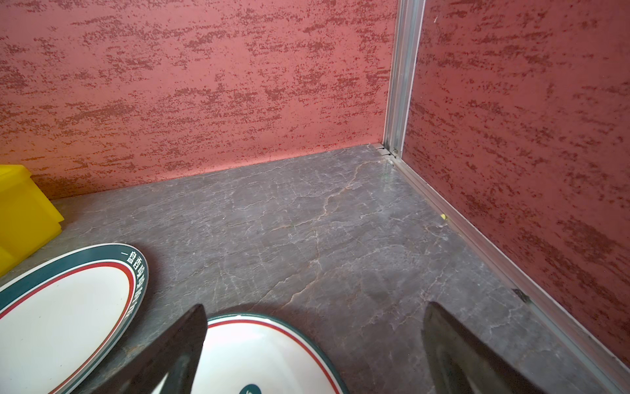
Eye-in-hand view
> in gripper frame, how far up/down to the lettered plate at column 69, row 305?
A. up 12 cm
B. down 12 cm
B.
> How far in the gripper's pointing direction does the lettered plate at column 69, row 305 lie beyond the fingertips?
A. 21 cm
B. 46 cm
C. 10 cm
C.
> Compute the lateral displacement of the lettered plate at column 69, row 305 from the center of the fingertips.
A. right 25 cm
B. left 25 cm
B.
